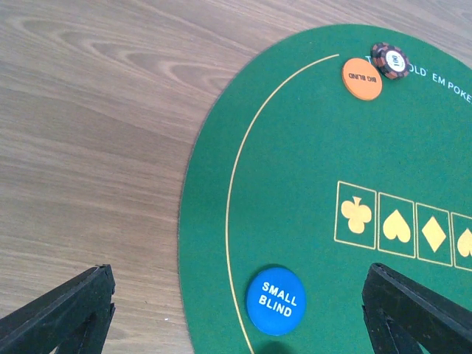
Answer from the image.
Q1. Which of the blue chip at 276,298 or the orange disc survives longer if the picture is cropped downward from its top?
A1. the blue chip

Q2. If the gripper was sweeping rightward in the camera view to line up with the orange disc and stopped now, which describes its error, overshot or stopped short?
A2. stopped short

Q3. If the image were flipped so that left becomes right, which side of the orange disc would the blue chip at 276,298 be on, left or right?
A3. right

